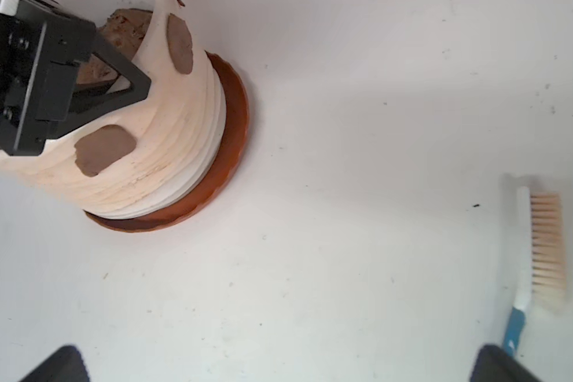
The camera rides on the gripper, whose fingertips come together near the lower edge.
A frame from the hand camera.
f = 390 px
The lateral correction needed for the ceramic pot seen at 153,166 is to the left.
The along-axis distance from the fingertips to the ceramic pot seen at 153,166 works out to 21.9 cm.
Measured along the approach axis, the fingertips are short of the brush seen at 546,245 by 16.6 cm.
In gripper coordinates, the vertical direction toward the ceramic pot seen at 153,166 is down.
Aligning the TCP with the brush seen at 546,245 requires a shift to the right.
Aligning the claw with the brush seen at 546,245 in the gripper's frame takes 19.7 cm to the right and 10.4 cm down.
